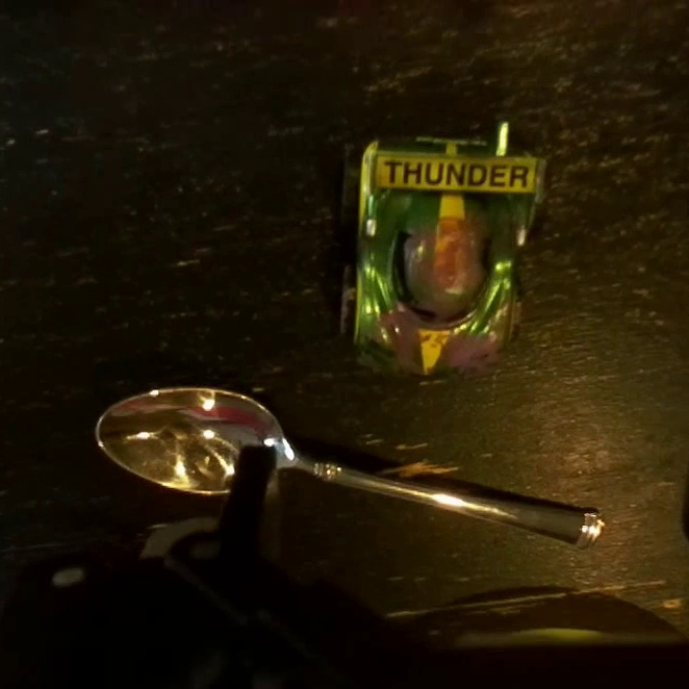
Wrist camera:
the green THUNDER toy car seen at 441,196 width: 2 inches.
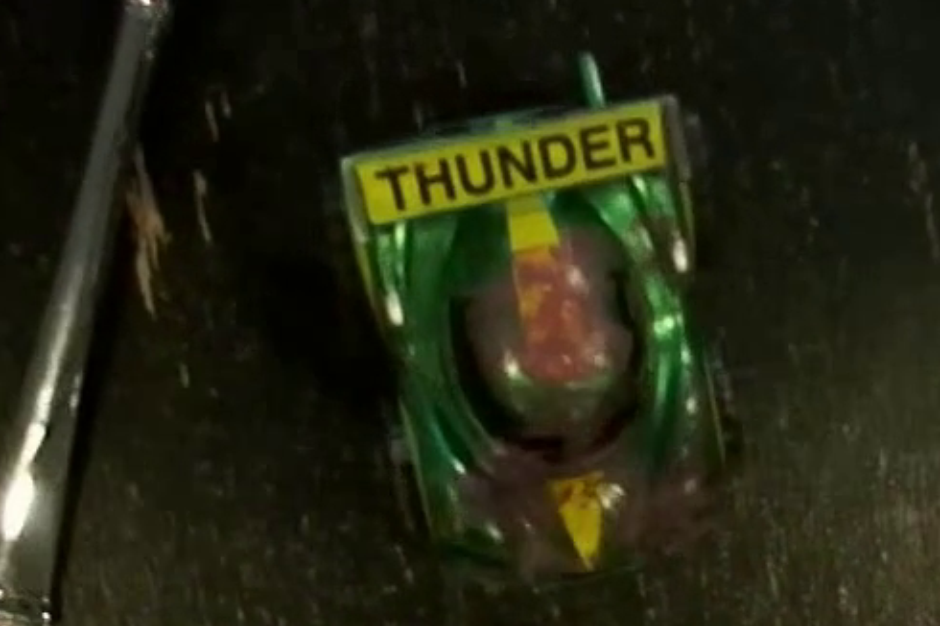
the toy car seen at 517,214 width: 2 inches.
